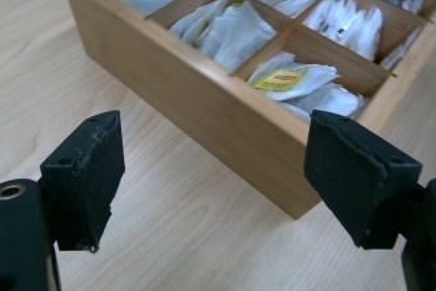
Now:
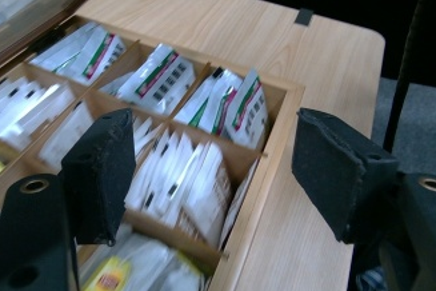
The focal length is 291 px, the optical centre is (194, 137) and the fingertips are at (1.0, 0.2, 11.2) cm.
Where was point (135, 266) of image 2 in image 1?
[309, 70]
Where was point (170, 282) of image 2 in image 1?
[332, 93]
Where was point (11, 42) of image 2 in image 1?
out of view
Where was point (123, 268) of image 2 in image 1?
[296, 72]
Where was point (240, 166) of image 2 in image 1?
[396, 35]
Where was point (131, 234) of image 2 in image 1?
[293, 62]
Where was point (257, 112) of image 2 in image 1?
out of view
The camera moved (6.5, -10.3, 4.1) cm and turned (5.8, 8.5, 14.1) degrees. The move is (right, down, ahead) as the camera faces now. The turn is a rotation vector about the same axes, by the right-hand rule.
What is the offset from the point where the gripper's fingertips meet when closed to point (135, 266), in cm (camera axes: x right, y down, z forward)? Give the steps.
Match in image 1: (309, 70)
Lens distortion: small
Corrected for the turn = (309, 70) rotated by (-5.8, -8.5, -14.1) degrees = (245, 83)
Disparity in y = 83 − 266 = -183 px
Pixels from centre = 83 − 137 = -54 px
Depth = (focal length × move down − pixels from centre × move ahead) ÷ disparity = (291 × (-10.3) − (-54) × 4.1) ÷ (-183) = (-2997.3 − (-221.4)) ÷ (-183) = -2775.9 ÷ (-183) = 15.2 cm
Right of the camera = (x − centre x) × depth ÷ focal length = (135 − 194) × 15.2 ÷ 291 = -3.1 cm
Down from the camera = (y − centre y) × depth ÷ focal length = (266 − 137) × 15.2 ÷ 291 = 6.7 cm
Offset = (right, down, depth) − fingertips = (-3.1, 6.7, 15.2) − (1.0, 0.2, 11.2) = (-4.1, 6.5, 4.0) cm
Between the fingers? no
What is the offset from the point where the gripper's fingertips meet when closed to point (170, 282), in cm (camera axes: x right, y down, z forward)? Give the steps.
Match in image 1: (332, 93)
Lens distortion: small
Corrected for the turn = (332, 93) rotated by (-5.8, -8.5, -14.1) degrees = (271, 99)
Disparity in y = 99 − 282 = -183 px
Pixels from centre = 99 − 137 = -38 px
Depth = (focal length × move down − pixels from centre × move ahead) ÷ disparity = (291 × (-10.3) − (-38) × 4.1) ÷ (-183) = (-2997.3 − (-155.8)) ÷ (-183) = -2841.5 ÷ (-183) = 15.5 cm
Right of the camera = (x − centre x) × depth ÷ focal length = (170 − 194) × 15.5 ÷ 291 = -1.3 cm
Down from the camera = (y − centre y) × depth ÷ focal length = (282 − 137) × 15.5 ÷ 291 = 7.7 cm
Offset = (right, down, depth) − fingertips = (-1.3, 7.7, 15.5) − (1.0, 0.2, 11.2) = (-2.3, 7.5, 4.3) cm
Between the fingers? no
